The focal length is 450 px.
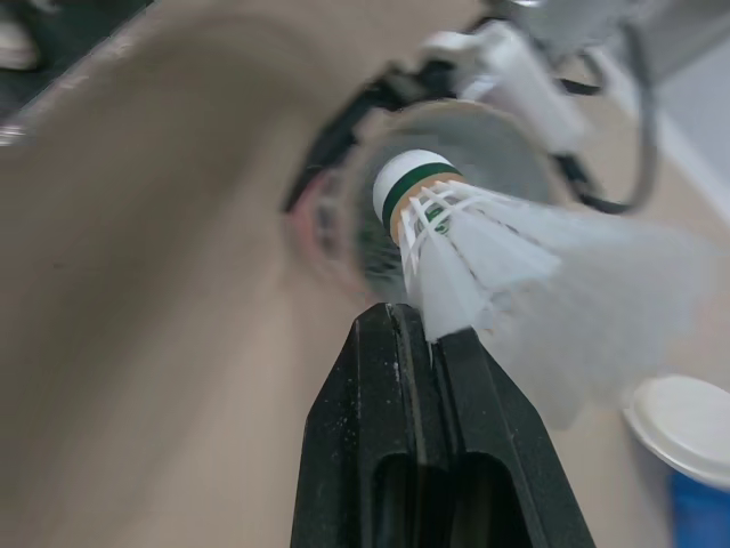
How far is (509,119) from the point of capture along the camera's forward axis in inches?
5.86

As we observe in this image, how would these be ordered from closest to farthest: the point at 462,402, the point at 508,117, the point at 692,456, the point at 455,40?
the point at 462,402 → the point at 508,117 → the point at 455,40 → the point at 692,456

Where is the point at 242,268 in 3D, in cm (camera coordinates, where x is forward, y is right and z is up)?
(22.7, -6.3, 0.3)

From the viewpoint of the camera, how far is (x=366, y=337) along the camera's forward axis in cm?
7.2

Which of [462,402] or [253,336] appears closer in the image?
[462,402]

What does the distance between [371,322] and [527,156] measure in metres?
0.105

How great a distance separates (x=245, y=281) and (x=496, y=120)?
141 mm

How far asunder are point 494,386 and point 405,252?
45mm

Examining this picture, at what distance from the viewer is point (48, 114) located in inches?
8.03

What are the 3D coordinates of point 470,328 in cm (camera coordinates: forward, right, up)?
(7.4, 1.7, -0.9)

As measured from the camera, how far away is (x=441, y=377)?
6.5 centimetres

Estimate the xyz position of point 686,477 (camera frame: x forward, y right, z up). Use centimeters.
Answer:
(34.3, 24.9, -15.8)

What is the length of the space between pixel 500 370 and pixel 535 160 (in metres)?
0.106

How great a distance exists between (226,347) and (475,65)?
0.521 feet

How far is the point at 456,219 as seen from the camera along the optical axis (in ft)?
0.304

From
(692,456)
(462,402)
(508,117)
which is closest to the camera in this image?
(462,402)

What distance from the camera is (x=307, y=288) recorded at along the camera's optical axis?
24.4 centimetres

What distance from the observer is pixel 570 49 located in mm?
208

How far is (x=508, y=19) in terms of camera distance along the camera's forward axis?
20.6 cm

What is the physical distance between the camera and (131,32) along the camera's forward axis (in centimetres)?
23.9

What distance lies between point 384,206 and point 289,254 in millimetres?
133

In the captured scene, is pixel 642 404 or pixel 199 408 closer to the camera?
pixel 199 408

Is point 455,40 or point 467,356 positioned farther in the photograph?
point 455,40
